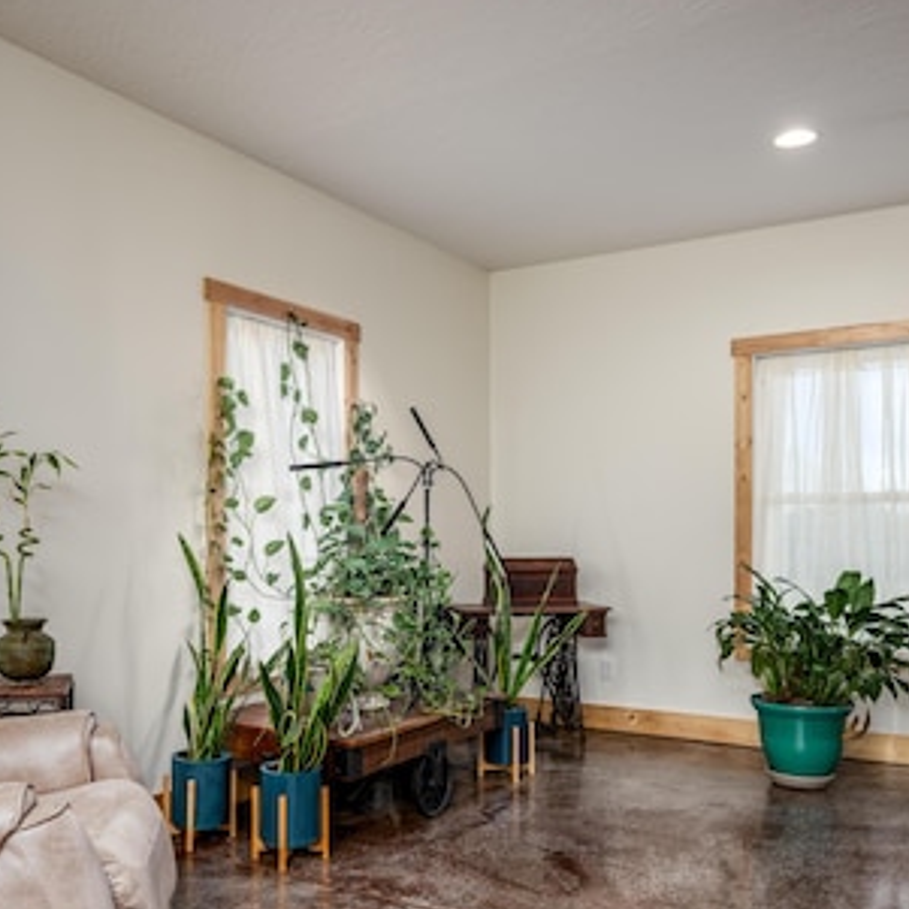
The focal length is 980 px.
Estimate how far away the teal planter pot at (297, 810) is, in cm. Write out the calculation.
Endpoints: (270, 764), (271, 851)
True size ≈ 31.0 cm
Apparent size = √((271 − 270)² + (851 − 764)²) = 87 px
Depth = focal length × true size ÷ apparent size = 980 × 31.0 ÷ 87 = 349.2 cm
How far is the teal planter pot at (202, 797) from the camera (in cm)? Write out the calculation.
Endpoints: (201, 757), (201, 834)
True size ≈ 28.6 cm
Apparent size = 834 − 757 = 77 px
Depth = focal length × true size ÷ apparent size = 980 × 28.6 ÷ 77 = 364.0 cm
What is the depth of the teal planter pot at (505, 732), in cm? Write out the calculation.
Endpoints: (505, 703), (505, 767)
True size ≈ 30.8 cm
Apparent size = 767 − 703 = 64 px
Depth = focal length × true size ÷ apparent size = 980 × 30.8 ÷ 64 = 471.6 cm
